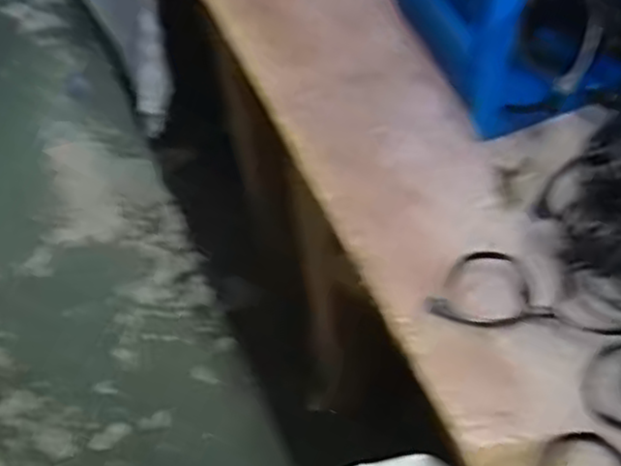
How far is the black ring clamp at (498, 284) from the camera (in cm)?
48.6
